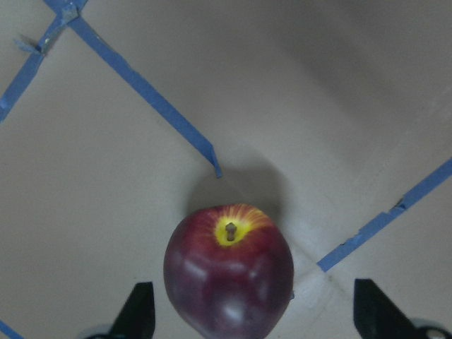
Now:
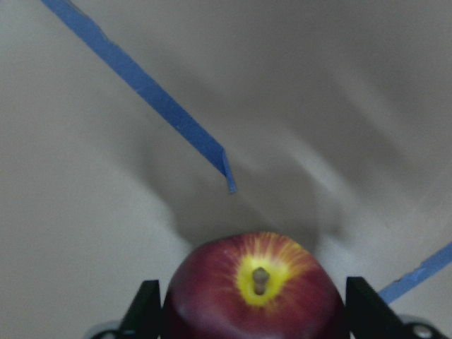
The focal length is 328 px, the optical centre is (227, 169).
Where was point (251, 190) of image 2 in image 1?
[232, 175]
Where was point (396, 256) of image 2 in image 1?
[340, 225]
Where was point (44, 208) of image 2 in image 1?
[80, 190]
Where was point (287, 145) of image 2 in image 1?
[257, 142]
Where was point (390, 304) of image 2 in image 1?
[339, 262]
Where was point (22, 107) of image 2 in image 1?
[68, 115]
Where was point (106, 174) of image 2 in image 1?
[127, 164]
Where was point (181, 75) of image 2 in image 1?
[182, 93]
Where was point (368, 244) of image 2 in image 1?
[318, 215]
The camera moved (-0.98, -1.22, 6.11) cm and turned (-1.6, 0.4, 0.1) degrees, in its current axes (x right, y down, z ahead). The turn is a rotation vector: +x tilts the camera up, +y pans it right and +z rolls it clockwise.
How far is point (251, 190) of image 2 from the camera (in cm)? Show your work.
Match in image 1: (232, 175)
Lens distortion: small
Without the rotation = (232, 175) rotated by (1.6, -0.4, -0.1) degrees = (230, 166)
Disparity in y = 166 - 190 = -24 px
Pixels from centre = 166 - 169 = -3 px
Depth = (focal length · move down - pixels from centre · move ahead) / disparity = (328 · (-1.22) - (-3) · 6.11) / (-24) = (-400.16 - (-18.33)) / (-24) = -381.83 / (-24) = 15.9 cm
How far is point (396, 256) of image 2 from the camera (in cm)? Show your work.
Match in image 1: (340, 225)
Lens distortion: small
Without the rotation = (340, 225) rotated by (1.6, -0.4, -0.1) degrees = (337, 215)
Disparity in x = 337 - 396 = -59 px
Pixels from centre = 337 - 227 = 110 px
Depth = (focal length · move right - pixels from centre · move ahead) / disparity = (328 · (-0.98) - 110 · 6.11) / (-59) = (-321.44 - 672.1) / (-59) = -993.54 / (-59) = 16.8 cm
